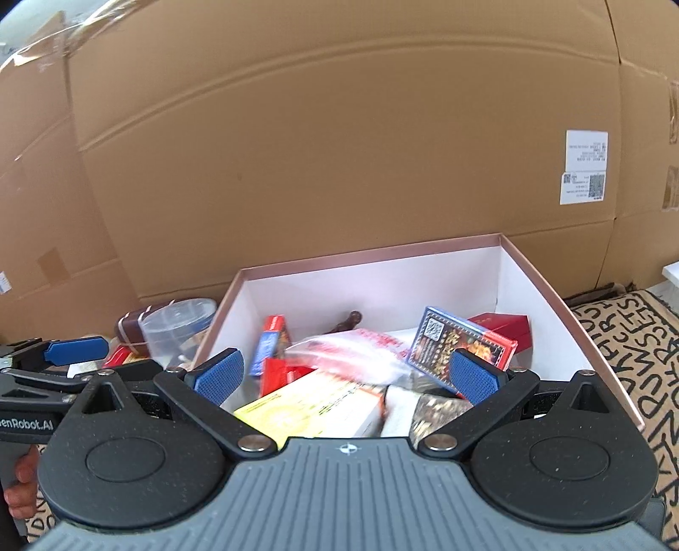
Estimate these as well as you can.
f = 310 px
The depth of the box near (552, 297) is 23 centimeters.
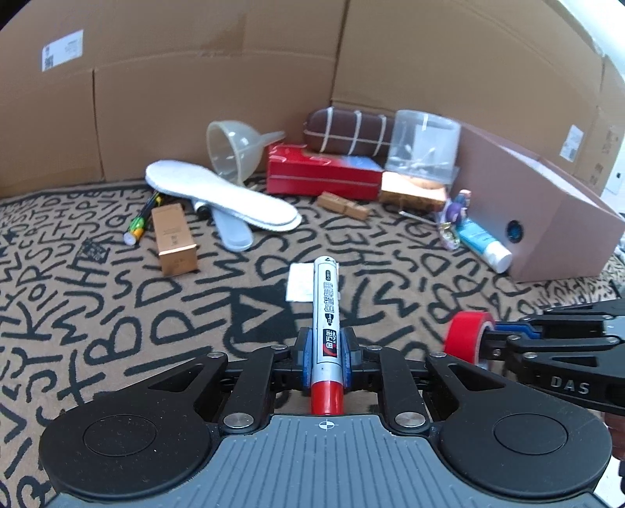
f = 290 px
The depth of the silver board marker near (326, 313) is 15 centimeters.
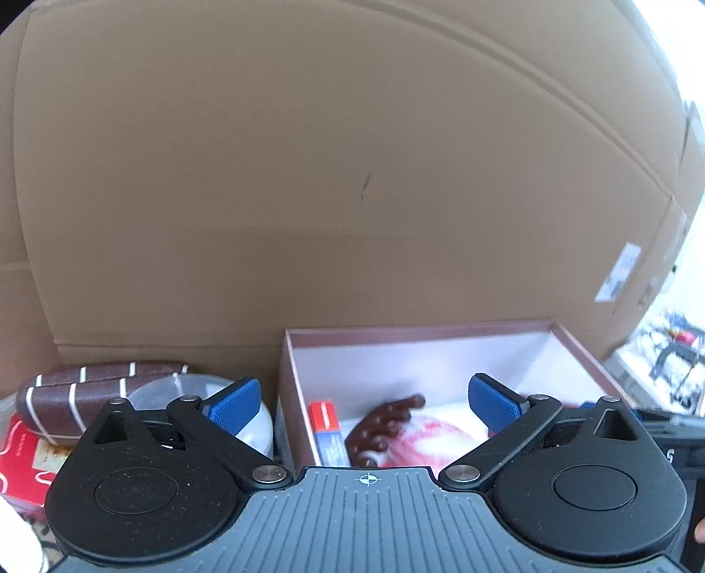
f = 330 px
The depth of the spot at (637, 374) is 52 centimeters.
